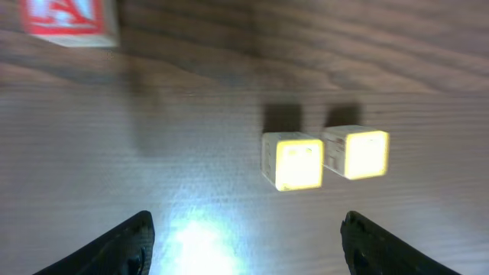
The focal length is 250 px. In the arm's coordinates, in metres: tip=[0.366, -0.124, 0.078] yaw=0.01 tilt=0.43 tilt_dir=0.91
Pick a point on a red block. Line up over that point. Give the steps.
Red block: pixel (75, 23)
Where the gripper would land: (212, 172)
Offset right in the picture ≈ -0.067 m
Offset up in the picture ≈ 0.082 m
Picture right, in the arm's axes = (cos(yaw), sin(yaw)) = (cos(0.01), sin(0.01)) = (1.000, 0.010)
Picture up, in the arm's axes = (-sin(yaw), cos(yaw)) = (-0.010, 1.000)
Move = offset right × picture right + offset up × picture up = -0.067 × (1.000, 0.010) + 0.082 × (-0.010, 1.000) = (-0.068, 0.081) m
Target = tip + move = (0.366, -0.124) + (-0.068, 0.081) = (0.298, -0.043) m
Distance to move = √((-0.068)² + 0.081²) = 0.106 m
Lined up already (within 0.02 m)? 0.106 ≥ 0.02, so no
